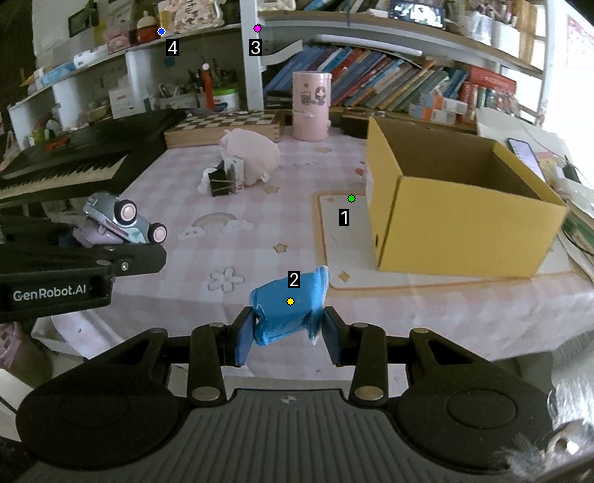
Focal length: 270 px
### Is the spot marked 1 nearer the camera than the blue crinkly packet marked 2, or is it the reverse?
The nearer one is the blue crinkly packet marked 2.

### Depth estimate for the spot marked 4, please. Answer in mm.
Its depth is about 577 mm.

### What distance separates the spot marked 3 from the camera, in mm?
Approximately 546 mm.

